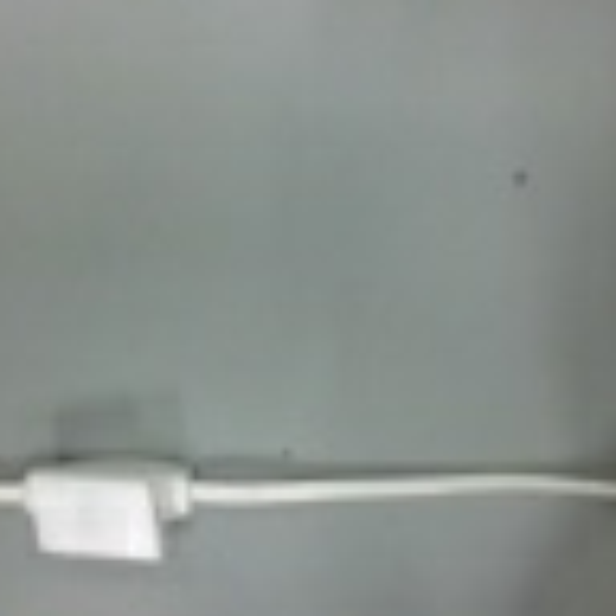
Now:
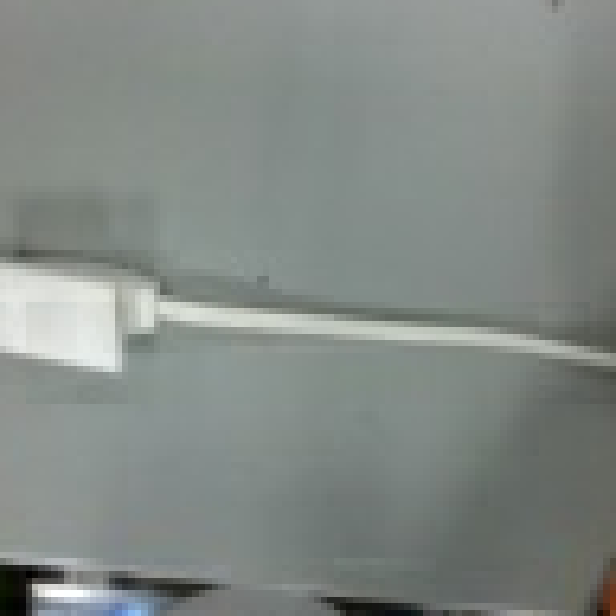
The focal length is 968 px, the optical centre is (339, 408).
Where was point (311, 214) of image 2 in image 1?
[322, 390]
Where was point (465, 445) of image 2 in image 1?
[498, 585]
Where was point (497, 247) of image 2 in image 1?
[500, 398]
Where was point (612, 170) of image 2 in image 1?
[596, 317]
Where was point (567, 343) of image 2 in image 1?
[581, 478]
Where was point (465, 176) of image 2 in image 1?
[460, 339]
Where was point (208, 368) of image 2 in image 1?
[243, 540]
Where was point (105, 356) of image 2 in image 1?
[145, 544]
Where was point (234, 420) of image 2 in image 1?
[273, 586]
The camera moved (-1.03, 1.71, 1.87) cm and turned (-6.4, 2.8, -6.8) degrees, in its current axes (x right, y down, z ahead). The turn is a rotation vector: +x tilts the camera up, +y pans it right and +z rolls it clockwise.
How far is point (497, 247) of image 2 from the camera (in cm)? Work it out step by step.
Same point in image 1: (500, 398)
Lens distortion: small
With the camera's turn undone = (500, 398) rotated by (6.4, -2.8, 6.8) degrees = (459, 306)
Disparity in y = 306 − 247 = 59 px
Pixels from centre = 306 − 408 = -102 px
Depth = (focal length × move down − pixels from centre × move ahead) ÷ disparity = (968 × 1.71 − (-102) × 1.87) ÷ 59 = (1655.28 − (-190.74)) ÷ 59 = 1846.02 ÷ 59 = 31.3 cm
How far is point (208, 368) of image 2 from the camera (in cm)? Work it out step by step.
Same point in image 1: (243, 540)
Lens distortion: small
With the camera's turn undone = (243, 540) rotated by (6.4, -2.8, 6.8) degrees = (187, 417)
Disparity in y = 417 − 368 = 49 px
Pixels from centre = 417 − 408 = 9 px
Depth = (focal length × move down − pixels from centre × move ahead) ÷ disparity = (968 × 1.71 − 9 × 1.87) ÷ 49 = (1655.28 − 16.83) ÷ 49 = 1638.45 ÷ 49 = 33.4 cm
